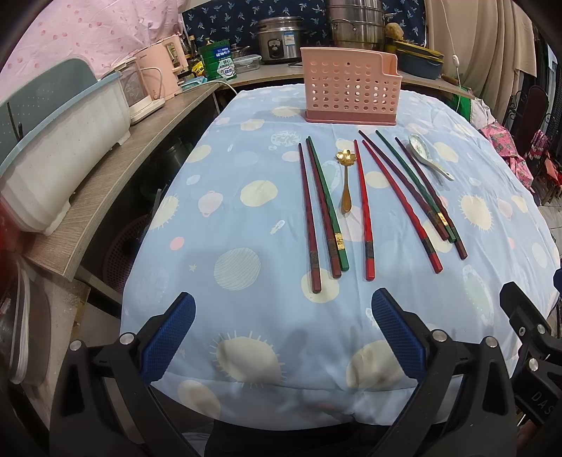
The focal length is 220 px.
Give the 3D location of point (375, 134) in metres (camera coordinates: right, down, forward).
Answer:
(0.165, -0.165, 0.330)

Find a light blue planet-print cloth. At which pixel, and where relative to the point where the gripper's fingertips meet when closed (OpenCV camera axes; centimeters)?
(246,218), offset (-4.0, -4.6, 11.3)

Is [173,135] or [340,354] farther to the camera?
[173,135]

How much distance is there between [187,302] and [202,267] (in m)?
0.113

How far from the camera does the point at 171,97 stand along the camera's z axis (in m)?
0.611

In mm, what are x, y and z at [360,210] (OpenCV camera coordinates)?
(88, -20, 232)

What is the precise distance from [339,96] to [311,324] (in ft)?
1.185

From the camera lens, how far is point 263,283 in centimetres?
19.2

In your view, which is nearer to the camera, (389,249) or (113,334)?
(389,249)

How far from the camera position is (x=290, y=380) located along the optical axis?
0.139m

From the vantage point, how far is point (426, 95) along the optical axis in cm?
65.2

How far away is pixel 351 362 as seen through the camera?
5.48 inches

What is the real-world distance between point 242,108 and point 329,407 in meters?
0.560

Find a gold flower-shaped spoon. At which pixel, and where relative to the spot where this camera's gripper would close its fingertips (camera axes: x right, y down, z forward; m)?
(346, 176), offset (0.085, -0.103, 0.139)

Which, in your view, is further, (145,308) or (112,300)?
(112,300)

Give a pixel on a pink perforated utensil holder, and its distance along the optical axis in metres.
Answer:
(350, 90), 0.312 metres

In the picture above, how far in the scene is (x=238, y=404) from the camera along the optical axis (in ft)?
0.425

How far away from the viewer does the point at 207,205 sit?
0.874 feet

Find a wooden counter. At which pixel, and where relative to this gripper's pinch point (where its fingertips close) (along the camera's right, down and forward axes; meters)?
(141, 148), offset (-0.273, -0.190, 0.205)

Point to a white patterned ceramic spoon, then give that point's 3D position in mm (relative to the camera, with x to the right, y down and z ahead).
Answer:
[427, 155], at (237, -118, 279)

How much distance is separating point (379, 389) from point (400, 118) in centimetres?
47.1

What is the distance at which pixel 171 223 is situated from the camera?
256 mm
